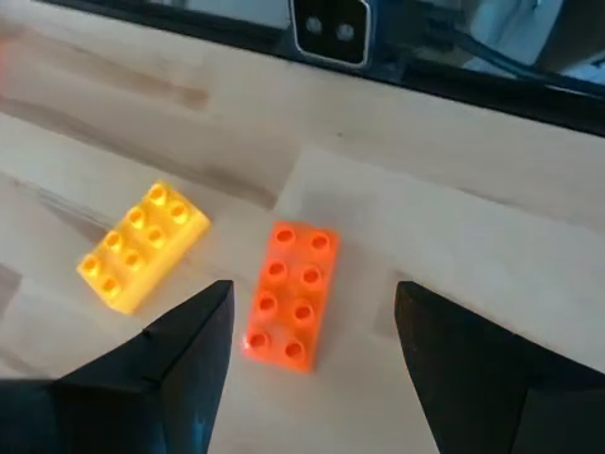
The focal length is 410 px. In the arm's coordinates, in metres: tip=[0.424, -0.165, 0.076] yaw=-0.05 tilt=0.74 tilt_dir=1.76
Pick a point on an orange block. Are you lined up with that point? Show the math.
Orange block: pixel (280, 339)
Where the gripper would land, going straight down: (347, 337)
Gap right in the image ≈ -0.028 m
Gap up in the image ≈ -0.002 m
Image right, in the arm's axes = (cos(yaw), sin(yaw)) = (cos(-0.05), sin(-0.05)) = (0.999, -0.050)
Image up, in the arm's axes = (-sin(yaw), cos(yaw)) = (0.050, 0.999)
Move = gap right × image right + gap up × image up = -0.028 × (0.999, -0.050) + (-0.002) × (0.050, 0.999) = (-0.028, -0.001) m
New position = tip + move = (0.424, -0.165) + (-0.028, -0.001) = (0.396, -0.166) m
Distance to move = √((-0.028)² + (-0.001)²) = 0.028 m
Lined up (within 0.02 m)? 0.028 ≥ 0.02, so no
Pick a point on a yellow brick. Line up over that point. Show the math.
Yellow brick: pixel (140, 250)
Where the gripper would land, going straight down: (347, 337)
Gap right in the image ≈ -0.098 m
Gap up in the image ≈ 0.043 m
Image right, in the arm's axes = (cos(yaw), sin(yaw)) = (cos(-0.05), sin(-0.05)) = (0.999, -0.050)
Image up, in the arm's axes = (-sin(yaw), cos(yaw)) = (0.050, 0.999)
Move = gap right × image right + gap up × image up = -0.098 × (0.999, -0.050) + 0.043 × (0.050, 0.999) = (-0.096, 0.048) m
New position = tip + move = (0.424, -0.165) + (-0.096, 0.048) = (0.328, -0.117) m
Distance to move = √((-0.096)² + 0.048²) = 0.107 m
Lined up before the move (within 0.02 m)? 0.107 ≥ 0.02, so no
